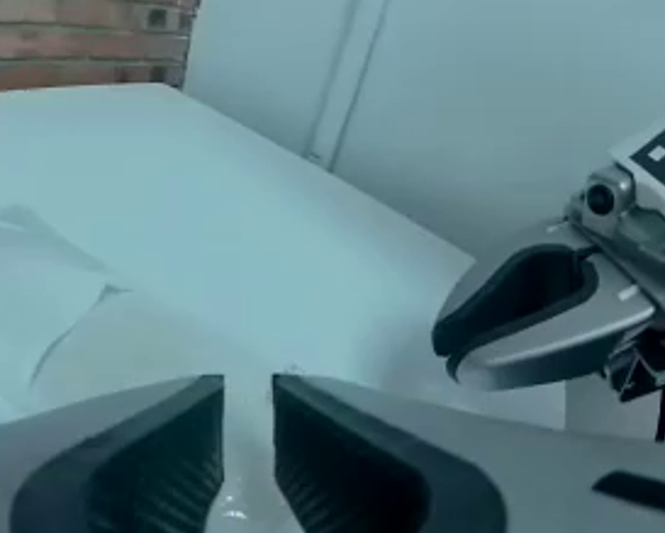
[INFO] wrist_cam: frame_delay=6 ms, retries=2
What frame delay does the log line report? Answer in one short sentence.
The frame delay is 6 ms.
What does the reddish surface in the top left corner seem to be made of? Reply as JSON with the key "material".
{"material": "brick"}
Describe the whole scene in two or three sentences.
A pale table stands against a plain, light-coloured wall, with some thin, whitish, crumpled material lying on its left side. The two jaws of a gripper reach in from the bottom edge, and another grey and black gripper is visible on the right. A bit of brickwork shows in the top left corner.
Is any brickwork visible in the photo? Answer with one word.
Yes
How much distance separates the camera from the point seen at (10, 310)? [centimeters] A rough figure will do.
18cm
